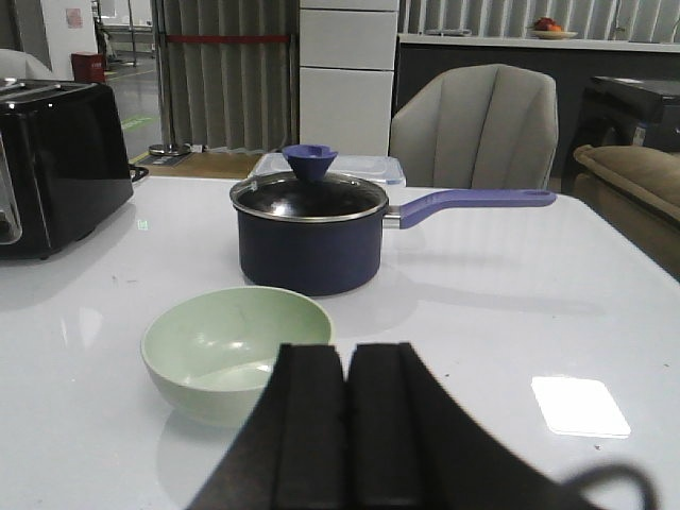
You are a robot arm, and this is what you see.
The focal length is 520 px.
**Report the depth value at point (278, 358). I need it in mm.**
105mm

**i need the depth for point (599, 471)
I need it in mm.**
347mm

**If I'm looking through this camera, how far away is point (330, 375), in mm?**
100mm

**Which is nearer in depth, point (381, 420) or point (435, 148)?**
Point (381, 420)

**Seen from the camera, which is farther off, point (401, 179) or point (21, 476)?**
Point (401, 179)

**How long would a straight line from point (381, 420) to point (21, 476) be, in mm?**
334mm

